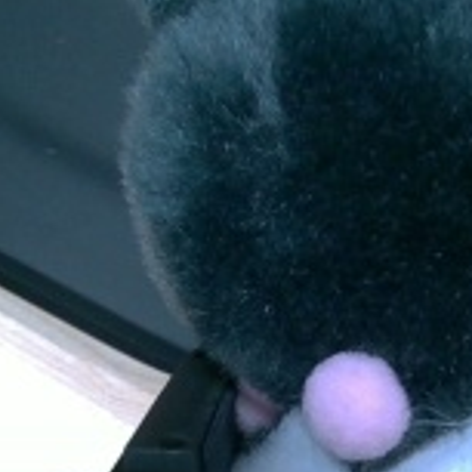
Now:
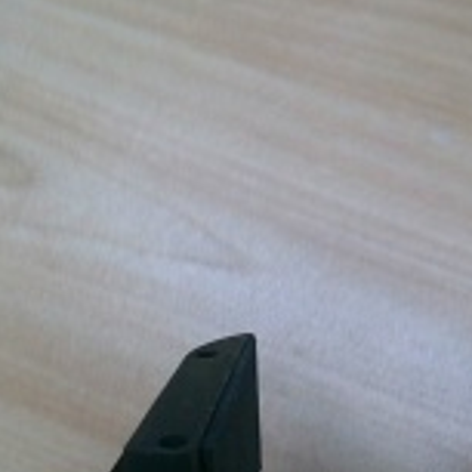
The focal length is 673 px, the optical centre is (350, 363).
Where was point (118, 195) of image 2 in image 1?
out of view
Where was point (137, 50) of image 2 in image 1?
out of view
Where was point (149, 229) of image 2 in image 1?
out of view
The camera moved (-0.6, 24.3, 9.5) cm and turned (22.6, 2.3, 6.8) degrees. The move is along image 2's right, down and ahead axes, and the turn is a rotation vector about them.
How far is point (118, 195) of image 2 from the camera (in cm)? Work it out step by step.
In image 1: out of view, so can't triangulate
Depth by eye ~ 13.8 cm
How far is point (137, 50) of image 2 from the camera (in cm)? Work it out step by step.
In image 1: out of view, so can't triangulate
Depth by eye ~ 15.4 cm
